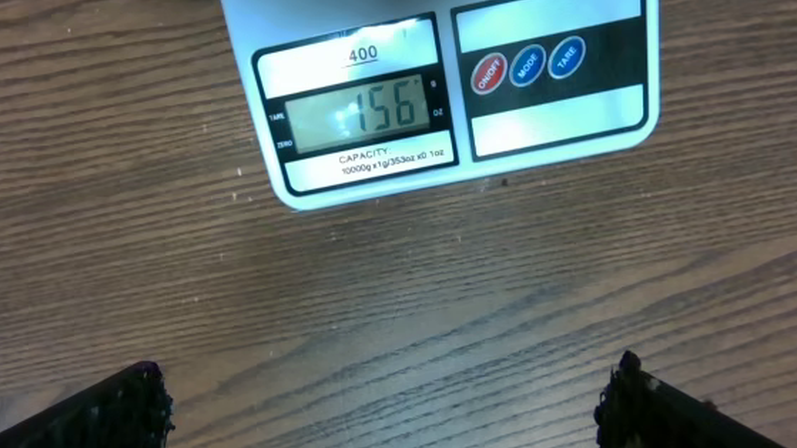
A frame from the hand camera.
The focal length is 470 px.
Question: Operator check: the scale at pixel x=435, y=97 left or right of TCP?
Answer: I'm going with right.

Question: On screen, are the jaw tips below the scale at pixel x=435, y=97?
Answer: Yes.

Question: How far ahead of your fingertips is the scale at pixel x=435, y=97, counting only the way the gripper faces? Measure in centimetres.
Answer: 10.5 centimetres forward.

